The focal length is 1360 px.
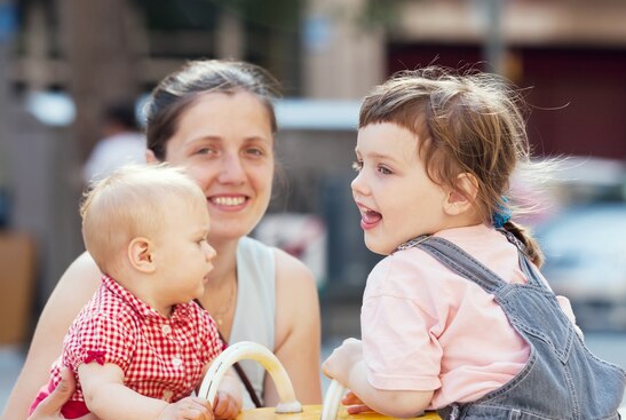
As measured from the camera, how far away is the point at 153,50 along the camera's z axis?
65.1 feet

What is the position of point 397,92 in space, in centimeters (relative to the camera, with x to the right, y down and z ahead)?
(15, -21, 243)

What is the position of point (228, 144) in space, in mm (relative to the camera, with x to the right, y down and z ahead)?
(-204, -157, 3261)

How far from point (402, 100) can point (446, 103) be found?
0.08 m

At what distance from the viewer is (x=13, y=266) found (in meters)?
9.86

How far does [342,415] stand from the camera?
8.36ft

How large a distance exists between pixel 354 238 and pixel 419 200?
7729 millimetres

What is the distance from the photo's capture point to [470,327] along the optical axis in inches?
88.8

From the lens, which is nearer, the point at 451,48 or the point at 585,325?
the point at 585,325

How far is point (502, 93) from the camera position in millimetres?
2574

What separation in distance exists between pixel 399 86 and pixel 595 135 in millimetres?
22743

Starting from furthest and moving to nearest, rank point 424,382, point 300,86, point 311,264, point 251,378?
point 300,86 → point 311,264 → point 251,378 → point 424,382

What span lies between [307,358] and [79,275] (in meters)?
0.62

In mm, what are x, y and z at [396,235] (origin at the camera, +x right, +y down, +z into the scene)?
(148, 45, 2397)

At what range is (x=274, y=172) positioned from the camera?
11.5ft

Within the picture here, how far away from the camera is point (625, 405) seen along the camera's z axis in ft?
23.6

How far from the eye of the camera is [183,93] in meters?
3.30

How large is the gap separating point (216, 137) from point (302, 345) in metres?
0.54

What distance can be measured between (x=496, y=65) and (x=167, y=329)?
263 inches

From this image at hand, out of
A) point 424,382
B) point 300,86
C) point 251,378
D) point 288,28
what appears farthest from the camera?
point 300,86

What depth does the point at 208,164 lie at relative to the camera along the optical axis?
3249 mm

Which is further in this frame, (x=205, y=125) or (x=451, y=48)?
(x=451, y=48)

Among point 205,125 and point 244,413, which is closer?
point 244,413
